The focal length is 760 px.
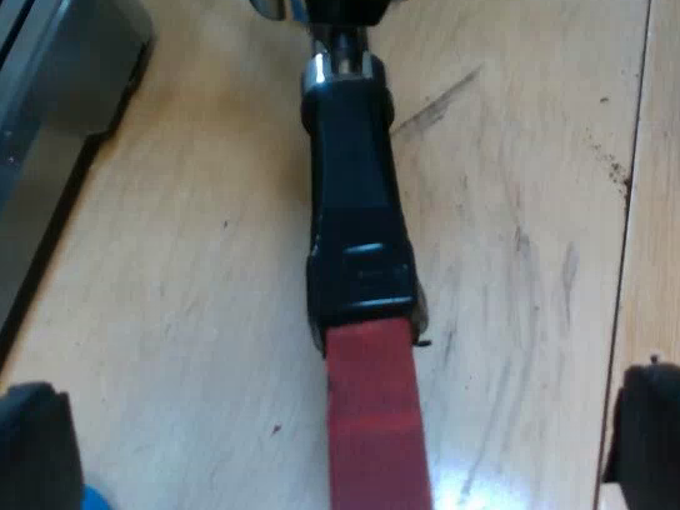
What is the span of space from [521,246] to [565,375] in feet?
0.196

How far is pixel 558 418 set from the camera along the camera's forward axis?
300 millimetres

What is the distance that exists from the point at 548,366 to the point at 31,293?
8.97 inches

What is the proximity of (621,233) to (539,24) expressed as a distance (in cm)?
12.4

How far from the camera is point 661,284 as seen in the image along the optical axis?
321 mm

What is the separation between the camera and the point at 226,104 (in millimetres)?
384

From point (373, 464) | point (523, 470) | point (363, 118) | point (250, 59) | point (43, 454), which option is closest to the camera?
point (43, 454)

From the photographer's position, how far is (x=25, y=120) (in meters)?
0.321

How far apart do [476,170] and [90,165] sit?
18.7 cm

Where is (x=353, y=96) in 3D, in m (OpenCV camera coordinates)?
(0.004, -0.043, 0.205)

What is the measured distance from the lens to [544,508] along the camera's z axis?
286 mm

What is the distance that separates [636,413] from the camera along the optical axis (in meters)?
0.104

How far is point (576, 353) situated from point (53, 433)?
251 mm

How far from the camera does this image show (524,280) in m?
0.327

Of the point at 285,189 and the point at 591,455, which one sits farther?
the point at 285,189

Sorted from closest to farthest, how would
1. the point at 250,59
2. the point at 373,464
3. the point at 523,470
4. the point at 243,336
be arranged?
1. the point at 373,464
2. the point at 523,470
3. the point at 243,336
4. the point at 250,59

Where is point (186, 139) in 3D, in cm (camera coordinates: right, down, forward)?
(-7.6, -5.7, 37.6)

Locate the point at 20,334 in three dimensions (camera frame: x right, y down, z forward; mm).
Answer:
(-141, 35, 334)

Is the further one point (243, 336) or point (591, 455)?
point (243, 336)

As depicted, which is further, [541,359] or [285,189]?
[285,189]

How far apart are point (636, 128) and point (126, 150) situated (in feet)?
0.801

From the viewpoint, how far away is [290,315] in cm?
32.8

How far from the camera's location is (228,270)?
0.341 metres
